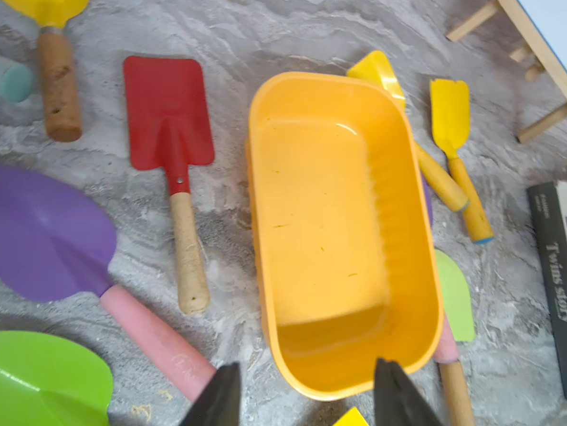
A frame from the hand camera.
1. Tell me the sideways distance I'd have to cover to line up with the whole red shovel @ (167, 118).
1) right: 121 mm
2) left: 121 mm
2
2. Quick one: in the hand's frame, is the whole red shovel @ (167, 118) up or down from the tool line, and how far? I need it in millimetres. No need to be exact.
up: 15 mm
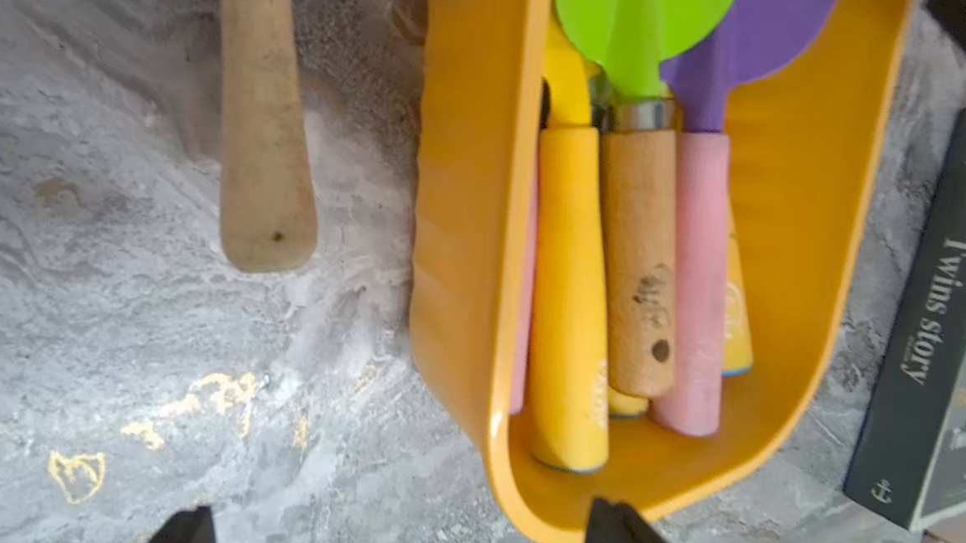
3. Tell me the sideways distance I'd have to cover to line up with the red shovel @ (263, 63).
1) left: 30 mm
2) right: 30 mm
1
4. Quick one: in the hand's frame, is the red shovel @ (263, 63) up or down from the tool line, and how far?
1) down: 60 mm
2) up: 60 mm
2
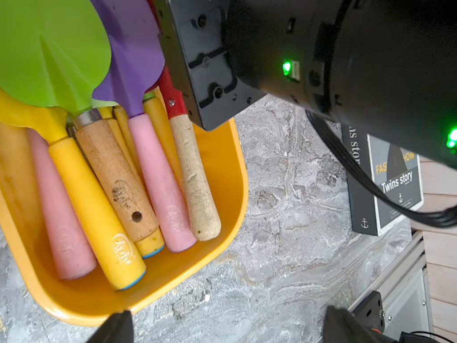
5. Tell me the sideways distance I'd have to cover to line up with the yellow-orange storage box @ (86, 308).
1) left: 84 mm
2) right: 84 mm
1
